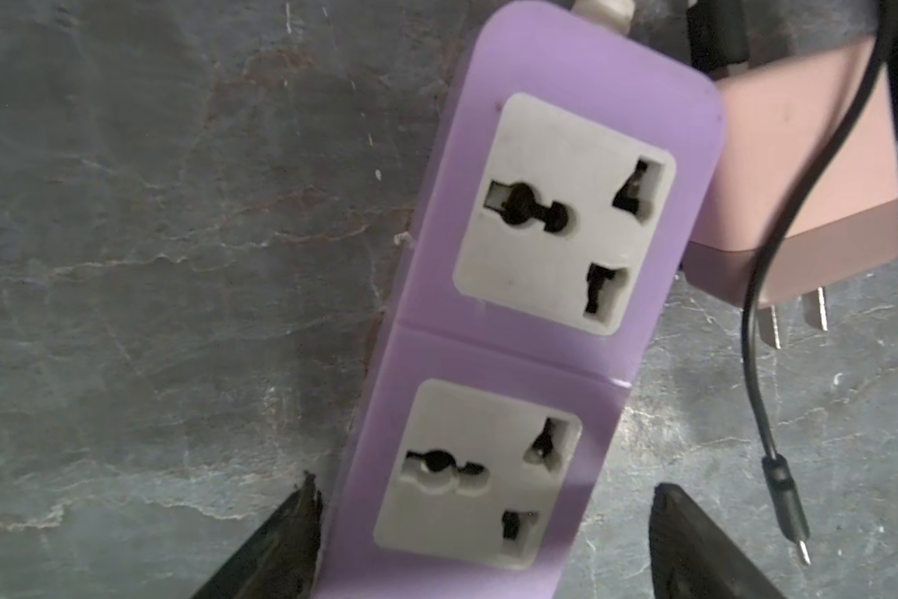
Estimate depth: the pink plug seen at (764, 158). In millimetres, please. ~92 mm
Measure the sideways offset of the pink plug seen at (764, 158) from the jaws. In millimetres, please. right 56 mm
Measure how far the pink plug seen at (764, 158) sits above or below the gripper's centerline in the wrist view. In millimetres, please. up 63 mm
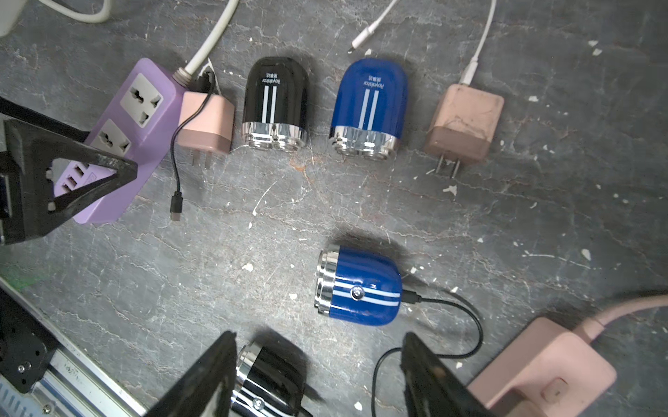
Estimate depth: the black shaver seen at (269, 382). In millimetres, please. ~204 mm
Measure the sideways offset of the black shaver seen at (269, 382) from the jaws. In millimetres, please. left 47 mm
Measure how far the black shaver seen at (269, 382) sits above or below the gripper's centerline in the wrist view. In millimetres, please. down 130 mm
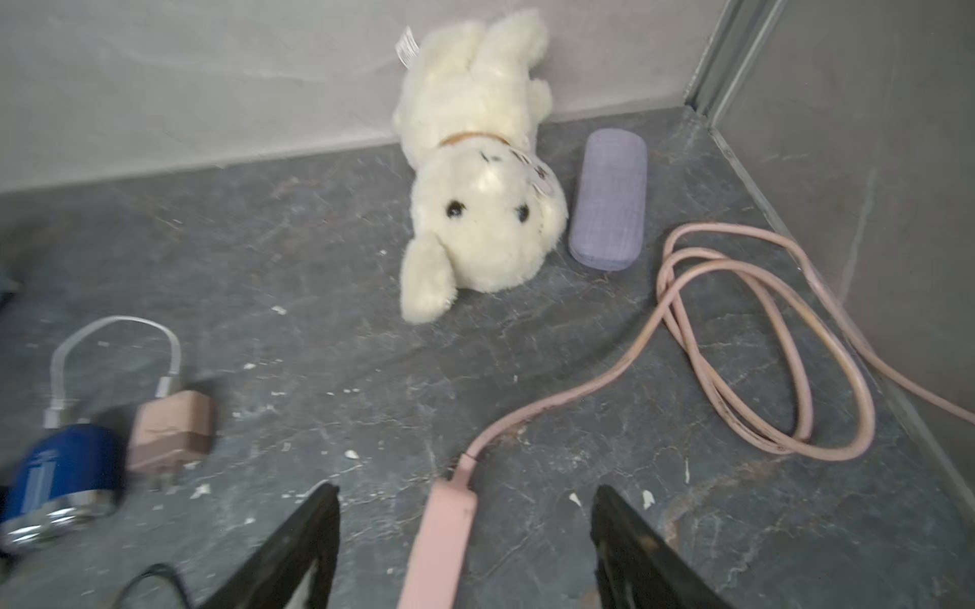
Estimate depth: the pink adapter. In millimetres, please. ~246 mm
Measure the sideways offset of the lilac case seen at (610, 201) from the jaws. In millimetres, please. right 124 mm
Measure how far the lilac case sits above or below the gripper's centerline in the wrist view. In millimetres, please. up 29 mm
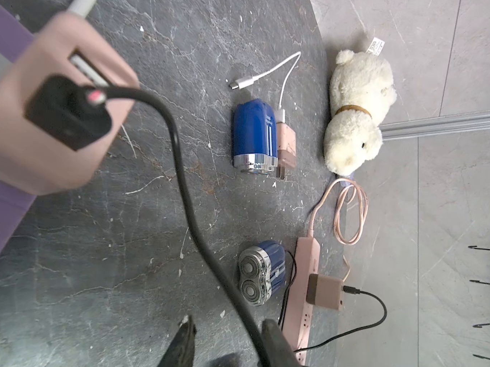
Estimate depth: the pink adapter seen at (2, 131). In millimetres, please. ~51 mm
Measure the sideways offset of the purple power strip seen at (2, 207) from the jaws. In millimetres, please. left 80 mm
Measure how far the purple power strip seen at (2, 207) sits above or below the gripper's centerline in the wrist view. In millimetres, please. up 47 mm
